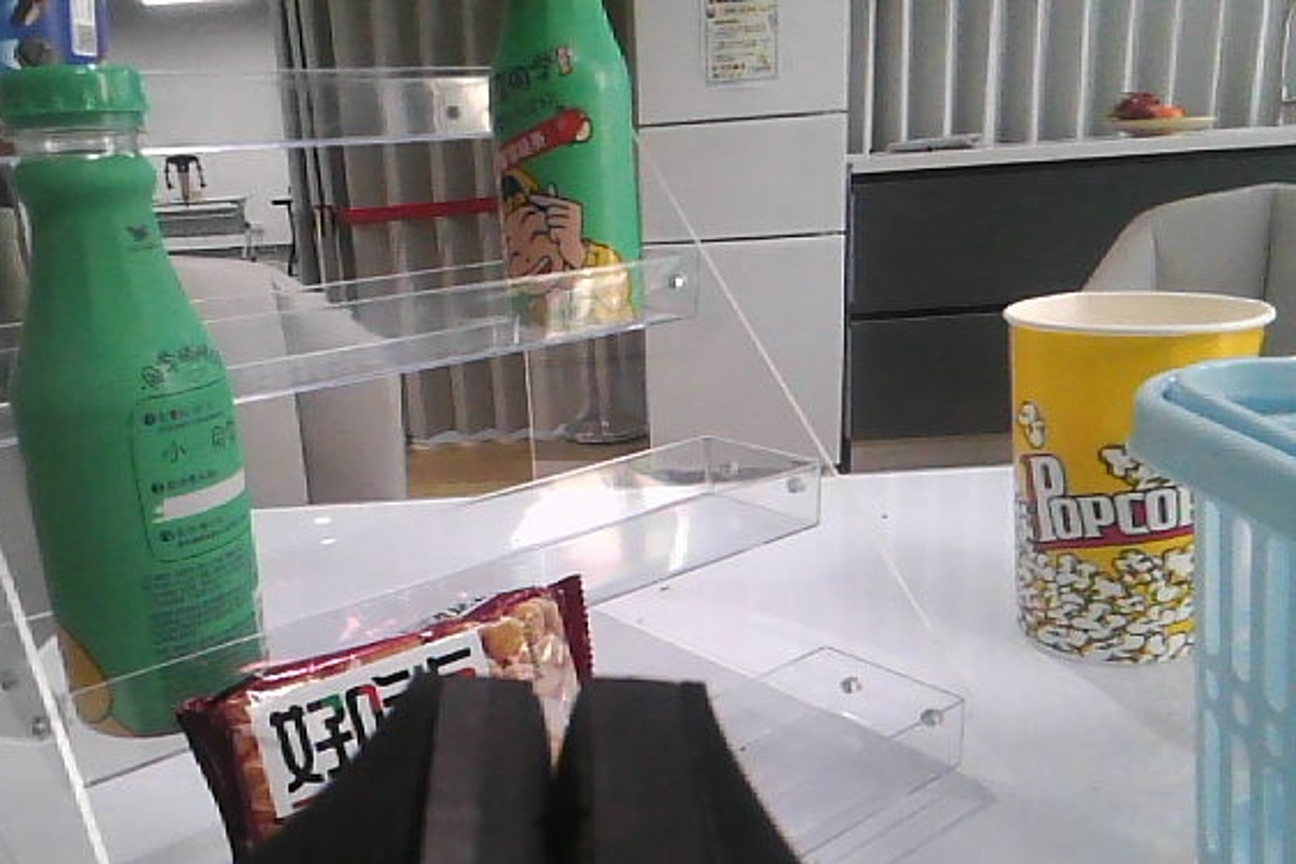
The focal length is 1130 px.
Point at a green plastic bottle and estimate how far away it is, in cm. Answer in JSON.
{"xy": [123, 441], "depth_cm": 33.9}
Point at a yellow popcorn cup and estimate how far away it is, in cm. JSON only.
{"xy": [1098, 473], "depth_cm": 55.6}
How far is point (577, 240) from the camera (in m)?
0.52
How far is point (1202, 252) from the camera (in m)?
1.61
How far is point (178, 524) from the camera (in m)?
0.35
